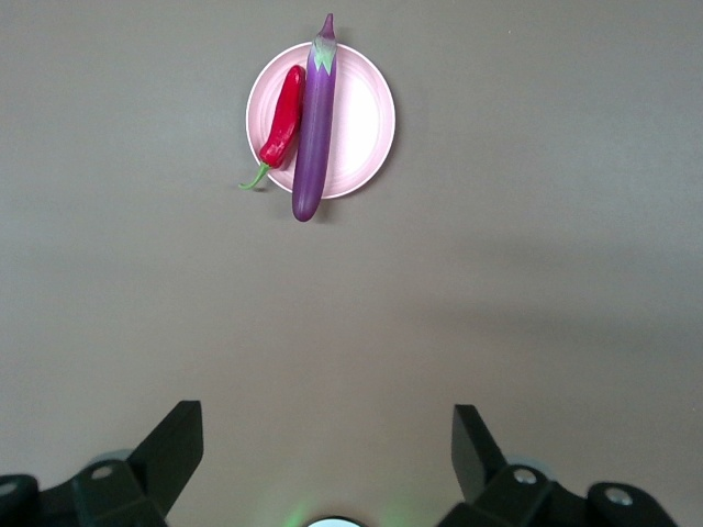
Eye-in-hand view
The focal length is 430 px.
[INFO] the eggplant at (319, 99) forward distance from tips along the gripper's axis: 14.8 inches
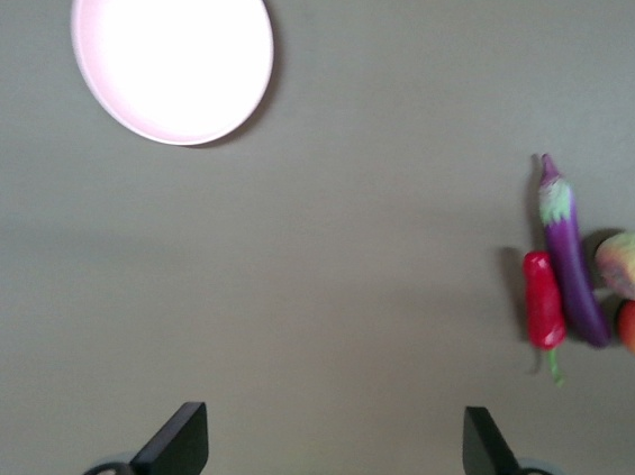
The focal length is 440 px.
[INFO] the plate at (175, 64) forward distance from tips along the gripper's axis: 12.5 inches
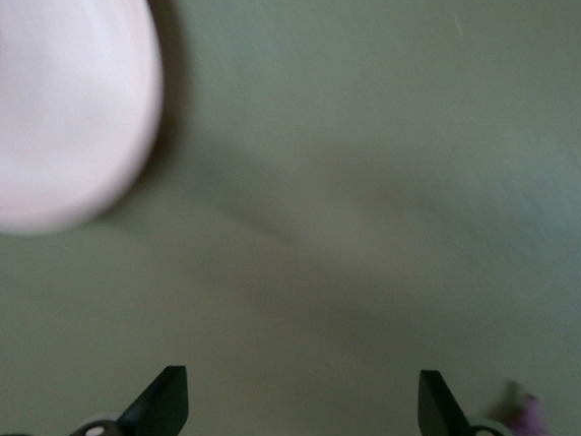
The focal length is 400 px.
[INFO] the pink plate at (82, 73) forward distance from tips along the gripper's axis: 3.1 inches
